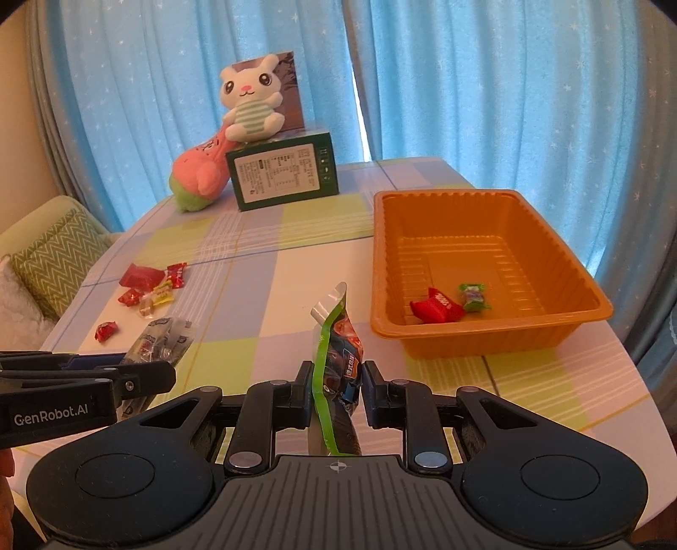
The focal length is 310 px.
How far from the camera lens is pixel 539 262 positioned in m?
0.319

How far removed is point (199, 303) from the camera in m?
0.393

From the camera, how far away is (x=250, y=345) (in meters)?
0.324

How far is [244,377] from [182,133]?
95.0 centimetres

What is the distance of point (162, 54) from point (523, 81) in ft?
3.523

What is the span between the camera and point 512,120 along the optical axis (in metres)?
0.662

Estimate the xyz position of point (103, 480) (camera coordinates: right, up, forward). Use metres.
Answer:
(-0.045, -0.037, 0.041)

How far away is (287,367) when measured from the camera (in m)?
0.296

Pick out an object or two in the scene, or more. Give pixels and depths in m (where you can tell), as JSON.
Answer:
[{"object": "green cushion", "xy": [55, 254]}, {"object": "white bunny plush", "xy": [250, 106], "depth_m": 0.516}, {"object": "green-edged snack pouch", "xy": [334, 334]}, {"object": "green candy", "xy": [474, 296], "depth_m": 0.309}, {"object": "red candy", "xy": [436, 309], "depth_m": 0.285}, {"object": "orange tray", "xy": [493, 334], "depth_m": 0.232}]

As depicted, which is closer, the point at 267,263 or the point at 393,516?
the point at 393,516

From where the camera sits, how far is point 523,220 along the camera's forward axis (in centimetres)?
36.1

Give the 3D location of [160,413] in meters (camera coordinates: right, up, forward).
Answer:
(-0.048, -0.033, 0.072)

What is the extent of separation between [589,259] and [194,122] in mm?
1372

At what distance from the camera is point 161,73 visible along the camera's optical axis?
741 millimetres

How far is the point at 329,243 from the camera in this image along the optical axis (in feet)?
1.525

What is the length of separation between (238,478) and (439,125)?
898 millimetres

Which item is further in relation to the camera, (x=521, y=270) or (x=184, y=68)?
(x=184, y=68)

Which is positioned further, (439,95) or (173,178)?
(439,95)
